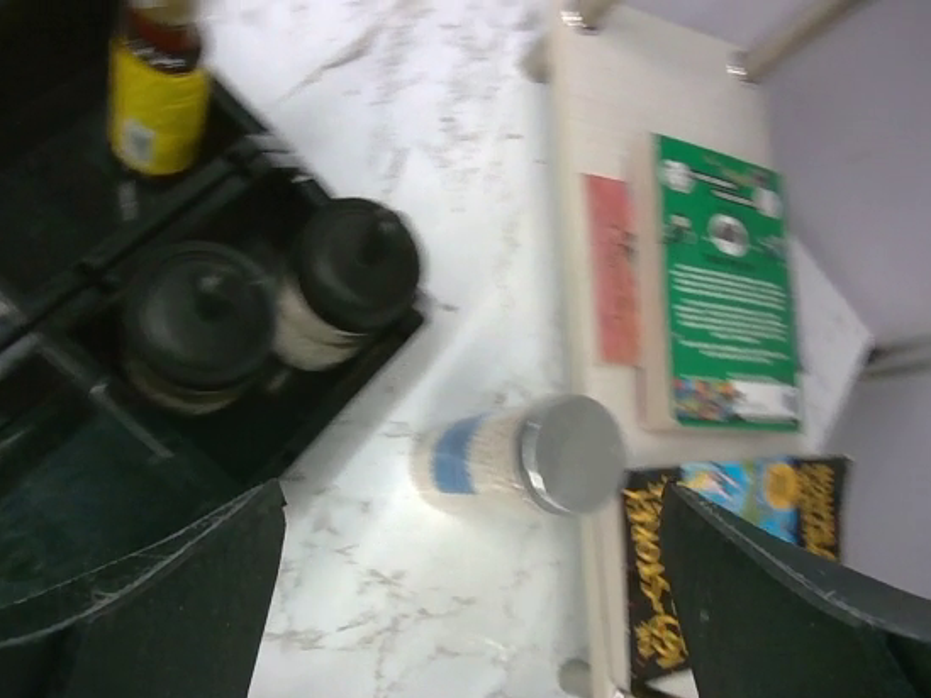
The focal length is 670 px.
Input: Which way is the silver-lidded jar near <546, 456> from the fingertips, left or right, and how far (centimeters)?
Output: 3.4 centimeters right.
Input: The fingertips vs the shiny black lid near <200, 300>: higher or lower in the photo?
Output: Lower.
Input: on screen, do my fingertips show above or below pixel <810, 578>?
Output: Above.
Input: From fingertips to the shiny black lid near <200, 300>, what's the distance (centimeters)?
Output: 17.5 centimeters.
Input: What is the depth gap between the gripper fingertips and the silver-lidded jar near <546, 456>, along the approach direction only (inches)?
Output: 3.9 inches.
